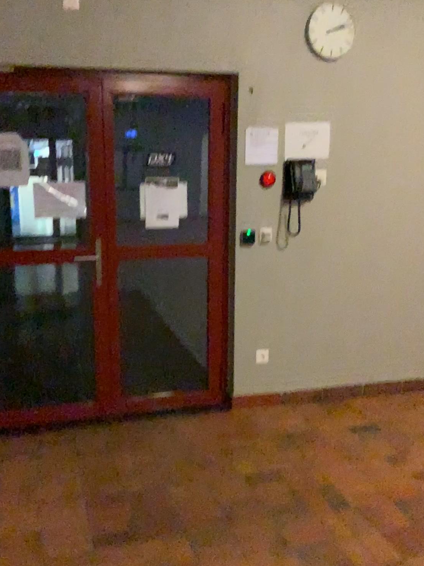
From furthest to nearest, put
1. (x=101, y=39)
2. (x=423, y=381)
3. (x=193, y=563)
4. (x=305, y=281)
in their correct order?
(x=423, y=381), (x=305, y=281), (x=101, y=39), (x=193, y=563)

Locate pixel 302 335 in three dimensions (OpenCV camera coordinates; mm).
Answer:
(602, 351, 4091)

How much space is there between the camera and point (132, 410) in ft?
12.9

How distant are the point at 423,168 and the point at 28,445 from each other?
305cm

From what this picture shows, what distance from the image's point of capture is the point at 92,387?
4084 millimetres

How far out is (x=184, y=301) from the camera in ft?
16.3

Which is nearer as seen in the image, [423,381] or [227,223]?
[227,223]

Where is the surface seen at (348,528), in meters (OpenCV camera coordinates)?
(0.61, 1.10, 2.75)

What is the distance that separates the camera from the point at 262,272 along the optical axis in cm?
391

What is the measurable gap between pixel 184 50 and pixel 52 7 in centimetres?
76

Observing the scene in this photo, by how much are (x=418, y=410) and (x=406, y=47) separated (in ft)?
7.62

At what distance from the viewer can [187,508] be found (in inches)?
113

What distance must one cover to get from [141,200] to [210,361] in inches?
43.8

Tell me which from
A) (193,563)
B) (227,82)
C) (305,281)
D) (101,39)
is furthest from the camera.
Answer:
(305,281)

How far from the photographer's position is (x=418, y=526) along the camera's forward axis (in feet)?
9.11

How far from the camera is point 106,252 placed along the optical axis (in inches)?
145

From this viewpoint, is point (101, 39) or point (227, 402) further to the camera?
point (227, 402)

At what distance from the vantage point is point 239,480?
315 cm

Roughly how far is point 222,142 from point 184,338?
1855 millimetres

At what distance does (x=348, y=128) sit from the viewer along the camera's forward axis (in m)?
3.90

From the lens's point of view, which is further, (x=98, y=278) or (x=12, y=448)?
(x=98, y=278)

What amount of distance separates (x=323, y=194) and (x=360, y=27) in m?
1.03

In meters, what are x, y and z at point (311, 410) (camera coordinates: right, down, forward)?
(0.65, 0.84, 4.06)
